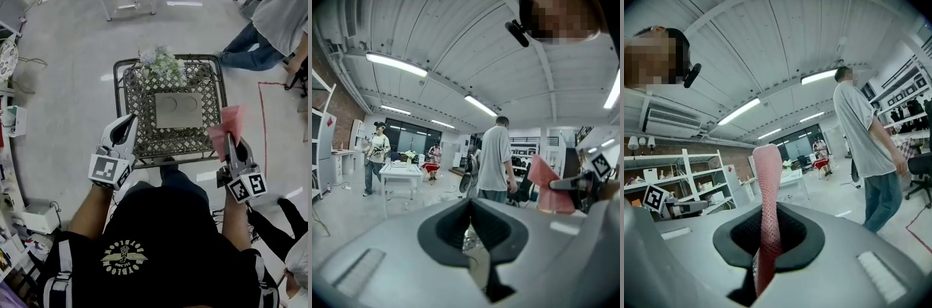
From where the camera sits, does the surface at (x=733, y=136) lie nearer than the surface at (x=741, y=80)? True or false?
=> False
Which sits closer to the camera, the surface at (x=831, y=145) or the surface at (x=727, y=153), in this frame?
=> surface at (x=727, y=153)
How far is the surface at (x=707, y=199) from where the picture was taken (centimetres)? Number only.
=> 172
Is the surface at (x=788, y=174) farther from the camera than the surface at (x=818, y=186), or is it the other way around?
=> surface at (x=818, y=186)
